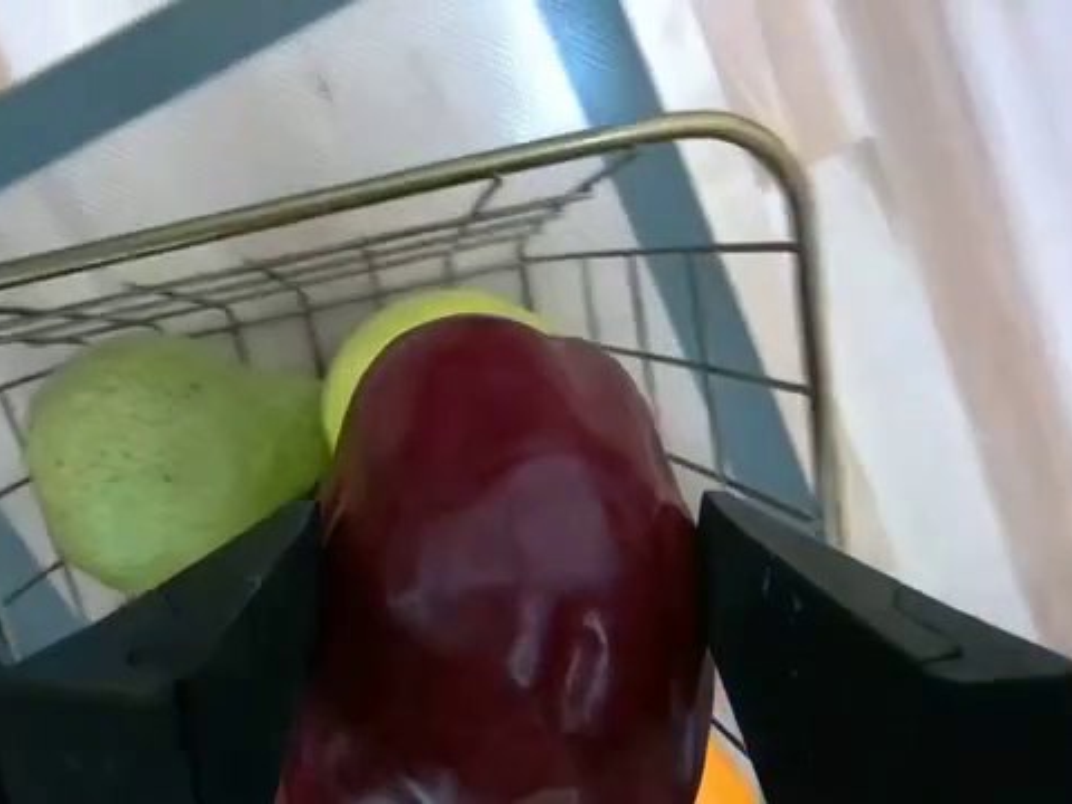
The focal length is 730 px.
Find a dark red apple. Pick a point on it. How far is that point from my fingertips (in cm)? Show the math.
Where the fingertips would meet: pixel (500, 530), depth ≈ 10.9 cm
Dark red apple: pixel (514, 677), depth ≈ 8.7 cm
Forward = object depth − fingertip depth = 8.7 − 10.9 = -2.2 cm
Right of the fingertips ≈ 0.0 cm
Down from the fingertips ≈ 1.4 cm
Total distance = √(forward² + right² + down²) = √((-2.2)² + 0.0² + 1.4²) = 2.6 cm
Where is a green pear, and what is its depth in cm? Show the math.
Pixel: (177, 445)
Opposite edges: (45, 515), (272, 373)
Size in the image = √((272 − 45)² + (515 − 373)²) = 268 px
Physical size ≈ 7.3 cm
Distance from the camera = focal length × physical size / size in the image = 730 × 7.3 / 268 = 19.9 cm
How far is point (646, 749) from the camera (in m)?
0.091
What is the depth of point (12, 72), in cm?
23.3
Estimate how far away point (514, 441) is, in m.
0.095
